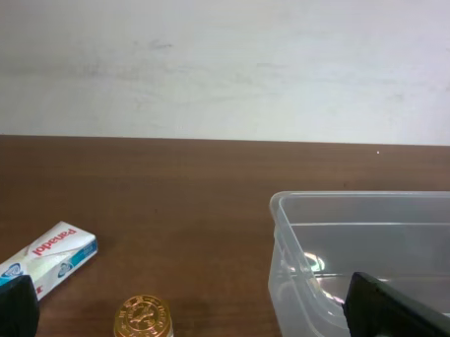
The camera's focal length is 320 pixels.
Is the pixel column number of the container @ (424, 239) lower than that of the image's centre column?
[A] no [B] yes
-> [A]
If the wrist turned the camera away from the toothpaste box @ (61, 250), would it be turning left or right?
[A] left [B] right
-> [B]
